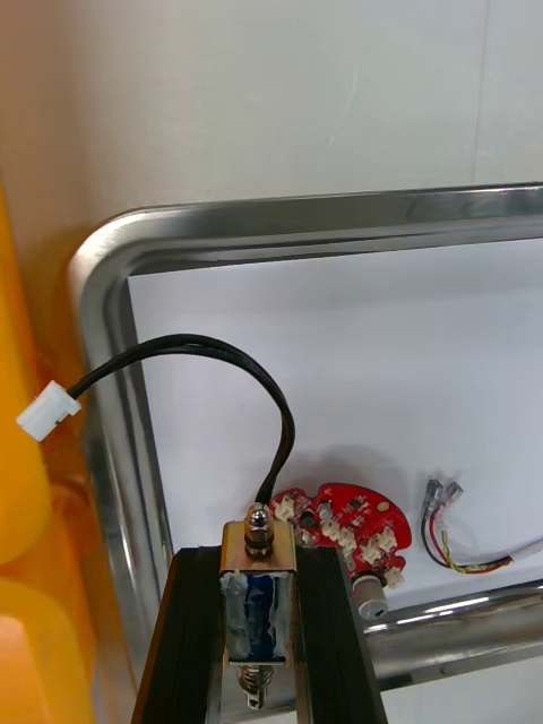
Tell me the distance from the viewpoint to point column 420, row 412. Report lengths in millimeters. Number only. 224
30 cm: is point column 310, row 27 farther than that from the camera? no
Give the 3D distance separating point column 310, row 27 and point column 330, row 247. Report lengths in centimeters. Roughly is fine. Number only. 8
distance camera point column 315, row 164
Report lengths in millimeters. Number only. 182
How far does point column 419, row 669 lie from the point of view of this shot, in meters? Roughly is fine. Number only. 0.24
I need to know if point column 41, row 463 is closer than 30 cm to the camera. yes
